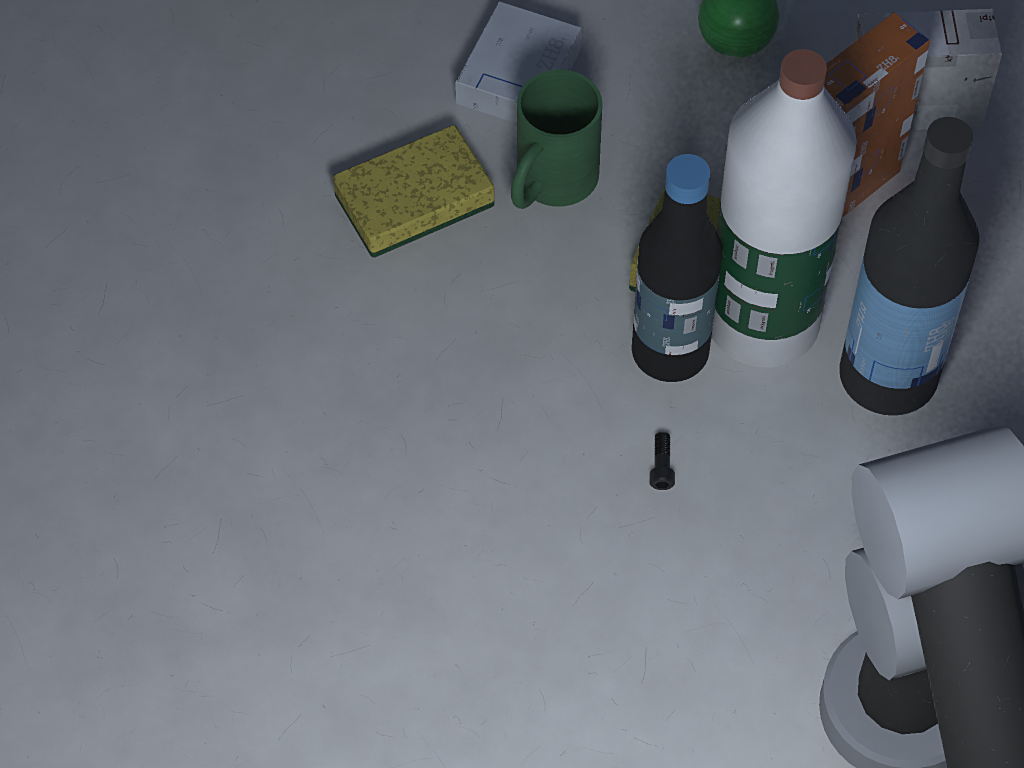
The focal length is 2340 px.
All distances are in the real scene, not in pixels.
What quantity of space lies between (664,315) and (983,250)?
0.30m

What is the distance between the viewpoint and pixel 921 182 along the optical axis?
156.4cm

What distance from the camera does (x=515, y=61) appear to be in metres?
1.91

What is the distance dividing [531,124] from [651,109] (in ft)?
0.37

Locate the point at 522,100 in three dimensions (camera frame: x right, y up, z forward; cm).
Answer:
(0.8, 22.0, 182.0)

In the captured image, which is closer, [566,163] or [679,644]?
[679,644]

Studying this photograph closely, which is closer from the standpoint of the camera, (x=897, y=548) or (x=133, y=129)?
(x=897, y=548)

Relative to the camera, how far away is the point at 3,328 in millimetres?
1814

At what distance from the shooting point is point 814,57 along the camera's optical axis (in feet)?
5.09

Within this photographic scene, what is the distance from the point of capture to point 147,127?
6.275 feet

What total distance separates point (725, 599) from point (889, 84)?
40.3cm

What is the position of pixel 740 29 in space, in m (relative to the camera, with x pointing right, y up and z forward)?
(0.185, 0.287, 1.896)

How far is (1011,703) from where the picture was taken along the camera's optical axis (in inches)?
55.69

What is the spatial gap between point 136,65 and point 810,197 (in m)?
0.64

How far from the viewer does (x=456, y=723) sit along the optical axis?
164.4cm

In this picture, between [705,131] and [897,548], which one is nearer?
[897,548]

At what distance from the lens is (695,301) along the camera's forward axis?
169.2 centimetres
